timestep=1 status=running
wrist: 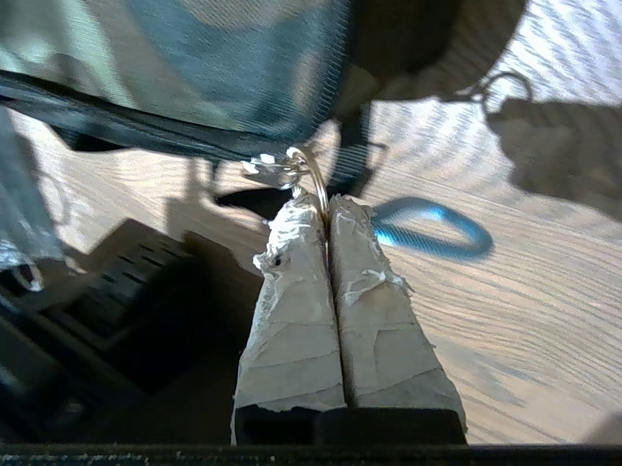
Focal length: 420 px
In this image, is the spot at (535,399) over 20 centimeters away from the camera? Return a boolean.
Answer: True
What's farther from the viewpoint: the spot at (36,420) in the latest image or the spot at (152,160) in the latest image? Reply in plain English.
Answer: It's the spot at (152,160) in the latest image.
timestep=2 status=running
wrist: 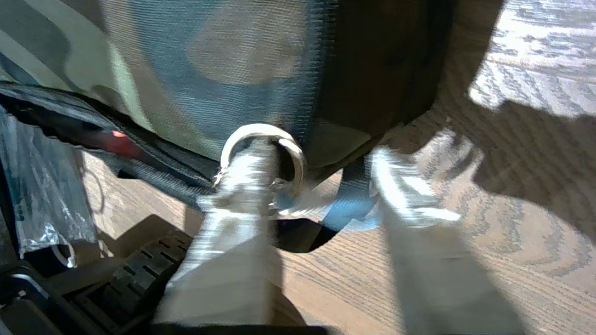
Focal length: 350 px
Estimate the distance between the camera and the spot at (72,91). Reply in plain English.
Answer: I'd estimate 20.5 centimeters.
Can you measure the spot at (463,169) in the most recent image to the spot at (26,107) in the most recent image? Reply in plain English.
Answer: 32.0 centimeters or so.
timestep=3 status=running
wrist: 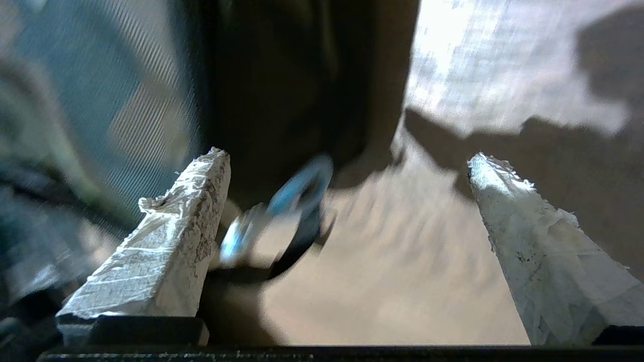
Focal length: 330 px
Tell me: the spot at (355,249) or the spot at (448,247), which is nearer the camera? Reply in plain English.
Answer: Pretty sure it's the spot at (448,247).
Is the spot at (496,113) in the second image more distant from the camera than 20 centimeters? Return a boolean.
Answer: True
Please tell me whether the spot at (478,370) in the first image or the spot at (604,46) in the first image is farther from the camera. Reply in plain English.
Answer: The spot at (478,370) in the first image is further away.
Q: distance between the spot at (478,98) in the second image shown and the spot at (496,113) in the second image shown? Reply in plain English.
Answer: ~1.5 centimeters
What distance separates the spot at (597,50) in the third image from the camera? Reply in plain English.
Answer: Somewhere near 18.1 centimeters.
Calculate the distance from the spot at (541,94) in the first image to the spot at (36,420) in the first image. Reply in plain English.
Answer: I get 39.3 centimeters.
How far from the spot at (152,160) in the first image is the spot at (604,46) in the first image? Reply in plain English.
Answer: Approximately 39.6 centimeters.
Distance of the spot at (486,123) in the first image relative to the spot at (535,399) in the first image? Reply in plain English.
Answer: 22.9 centimeters
